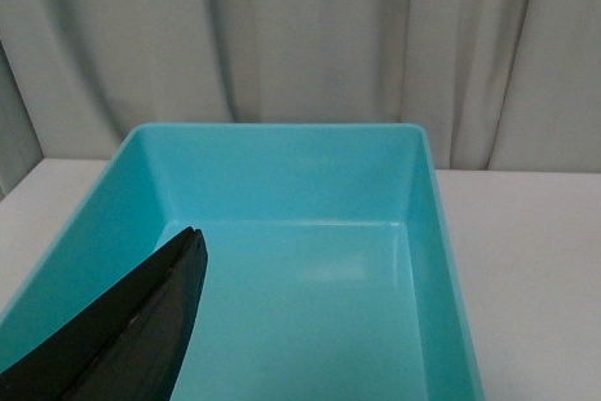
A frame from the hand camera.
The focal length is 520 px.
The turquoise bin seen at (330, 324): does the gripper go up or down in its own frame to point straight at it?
It's down in the gripper's frame.

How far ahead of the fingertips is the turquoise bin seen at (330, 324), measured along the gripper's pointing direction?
Estimated 0.176 metres.

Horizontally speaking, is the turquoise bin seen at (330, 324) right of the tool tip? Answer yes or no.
no

